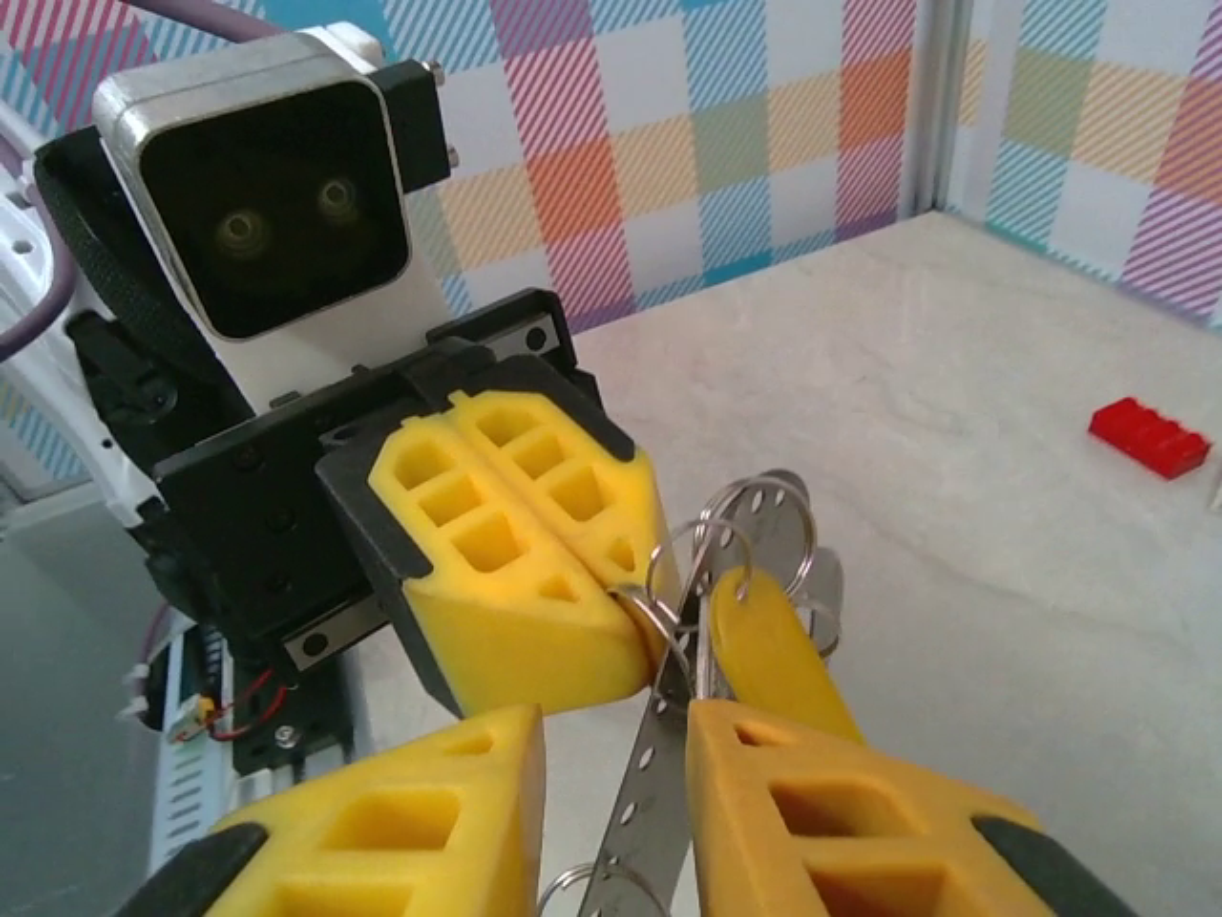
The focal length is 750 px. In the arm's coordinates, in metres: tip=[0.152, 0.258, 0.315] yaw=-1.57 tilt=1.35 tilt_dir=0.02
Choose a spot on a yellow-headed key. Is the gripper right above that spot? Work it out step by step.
Yellow-headed key: at (776, 640)
Spot straight below the gripper: (642, 865)
Offset right in the image ≈ 0.024 m
Offset up in the image ≈ 0.022 m
Image right, in the arm's axes = (cos(yaw), sin(yaw)) = (cos(-1.57), sin(-1.57)) = (0.001, -1.000)
Image up, in the arm's axes = (-sin(yaw), cos(yaw)) = (1.000, 0.001)
Move = offset right × image right + offset up × image up = 0.024 × (0.001, -1.000) + 0.022 × (1.000, 0.001) = (0.022, -0.024) m
New position = tip + move = (0.152, 0.258) + (0.022, -0.024) = (0.174, 0.234) m
Length of the move = √(0.022² + (-0.024)²) = 0.033 m
Lined up (within 0.02 m)? 0.033 ≥ 0.02, so no
